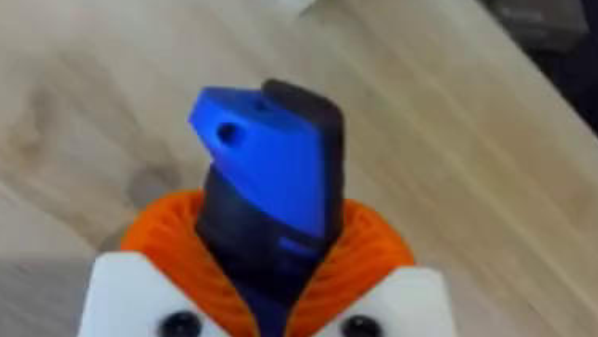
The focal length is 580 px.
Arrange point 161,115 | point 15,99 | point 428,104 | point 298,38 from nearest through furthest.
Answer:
point 15,99
point 161,115
point 298,38
point 428,104

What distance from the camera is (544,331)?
16.56 inches

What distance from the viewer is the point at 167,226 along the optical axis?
0.556ft

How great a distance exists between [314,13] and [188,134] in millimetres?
122

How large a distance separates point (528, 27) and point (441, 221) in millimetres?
1639

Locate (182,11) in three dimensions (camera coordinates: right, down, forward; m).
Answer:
(-0.063, -0.084, 0.312)

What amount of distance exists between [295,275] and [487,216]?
10.58 inches

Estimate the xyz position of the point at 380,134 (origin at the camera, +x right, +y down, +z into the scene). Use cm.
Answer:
(5.1, -2.1, 37.2)

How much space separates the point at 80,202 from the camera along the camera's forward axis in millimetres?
258

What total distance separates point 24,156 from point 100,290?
0.440 ft

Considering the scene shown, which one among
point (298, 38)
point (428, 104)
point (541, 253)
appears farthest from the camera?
point (541, 253)

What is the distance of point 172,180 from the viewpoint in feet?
0.938

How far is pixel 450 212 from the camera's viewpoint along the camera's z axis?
0.392m

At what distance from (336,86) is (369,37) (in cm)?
4.9

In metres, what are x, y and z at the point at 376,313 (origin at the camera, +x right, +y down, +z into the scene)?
(0.019, 0.037, 0.149)

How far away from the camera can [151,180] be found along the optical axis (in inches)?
11.02

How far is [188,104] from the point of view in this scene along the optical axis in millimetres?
300

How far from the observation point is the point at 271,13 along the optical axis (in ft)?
1.131

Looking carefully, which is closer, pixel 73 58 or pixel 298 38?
pixel 73 58

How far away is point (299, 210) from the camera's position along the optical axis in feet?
0.573

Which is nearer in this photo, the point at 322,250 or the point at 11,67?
the point at 322,250

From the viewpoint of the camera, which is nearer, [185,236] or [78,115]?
[185,236]

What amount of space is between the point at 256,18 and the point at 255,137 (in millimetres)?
189
